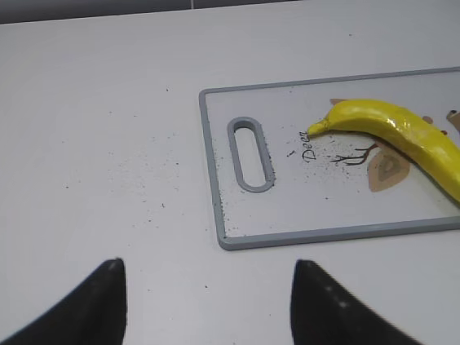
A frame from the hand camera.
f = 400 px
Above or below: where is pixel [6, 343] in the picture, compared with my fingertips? below
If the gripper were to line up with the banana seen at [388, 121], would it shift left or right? right
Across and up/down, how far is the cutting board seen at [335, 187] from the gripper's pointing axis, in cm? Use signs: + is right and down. 13.3, 7.4
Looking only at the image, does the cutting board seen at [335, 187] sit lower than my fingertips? no
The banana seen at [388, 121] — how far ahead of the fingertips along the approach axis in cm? 32.1
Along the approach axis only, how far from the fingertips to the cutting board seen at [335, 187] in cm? 28.2
